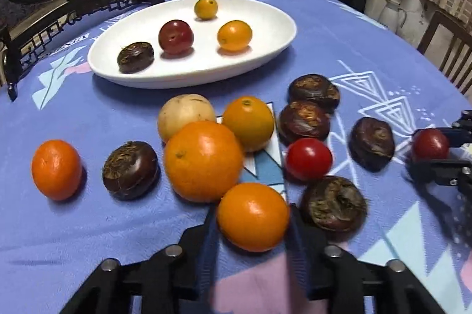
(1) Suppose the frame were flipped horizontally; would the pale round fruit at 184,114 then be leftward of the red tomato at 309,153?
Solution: no
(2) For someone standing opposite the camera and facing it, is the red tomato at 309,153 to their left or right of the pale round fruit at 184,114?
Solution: left
